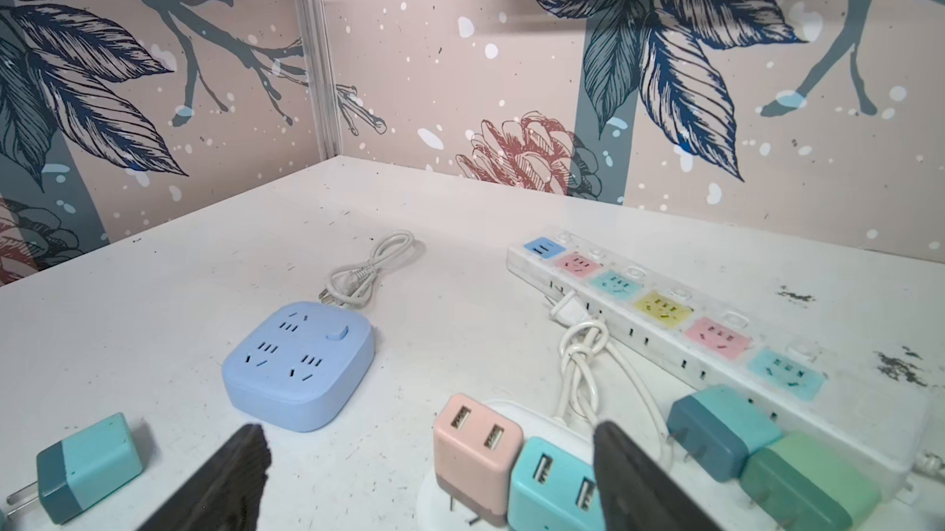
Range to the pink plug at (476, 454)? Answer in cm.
Around 17.8 cm.

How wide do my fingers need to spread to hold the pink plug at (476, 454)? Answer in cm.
The pink plug at (476, 454): about 4.0 cm.

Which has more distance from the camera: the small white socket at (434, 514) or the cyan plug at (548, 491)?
Farther: the small white socket

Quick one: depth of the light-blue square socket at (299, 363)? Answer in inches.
I'd say 11.6 in.

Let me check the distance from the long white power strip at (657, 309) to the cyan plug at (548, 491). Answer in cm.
Just about 22.2 cm.

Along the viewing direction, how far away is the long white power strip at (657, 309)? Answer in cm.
32.8 cm or so.

